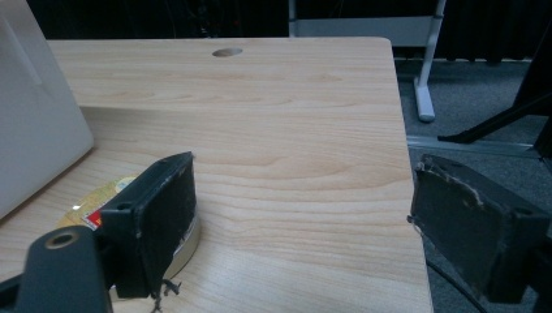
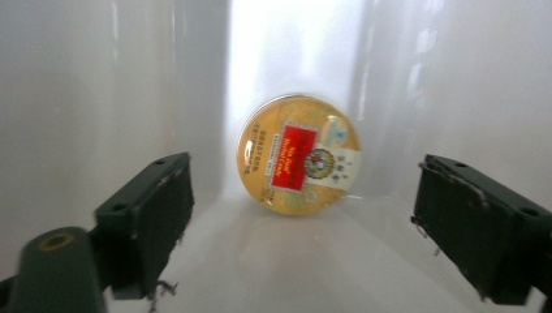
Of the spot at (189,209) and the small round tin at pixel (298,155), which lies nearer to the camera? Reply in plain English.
The spot at (189,209) is nearer.
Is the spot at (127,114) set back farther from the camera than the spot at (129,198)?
yes
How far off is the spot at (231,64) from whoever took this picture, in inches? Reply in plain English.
6.7 inches or so.
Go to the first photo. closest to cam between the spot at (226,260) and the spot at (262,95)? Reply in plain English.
Pretty sure it's the spot at (226,260).
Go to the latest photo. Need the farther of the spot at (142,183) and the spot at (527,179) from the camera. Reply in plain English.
The spot at (527,179) is the farther one.
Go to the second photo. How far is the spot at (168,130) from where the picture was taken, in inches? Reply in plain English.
That's 7.1 inches.
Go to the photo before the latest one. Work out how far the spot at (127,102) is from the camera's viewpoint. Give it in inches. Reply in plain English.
Depth: 12.6 inches.
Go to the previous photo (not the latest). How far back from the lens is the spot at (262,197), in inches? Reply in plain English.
Approximately 7.2 inches.
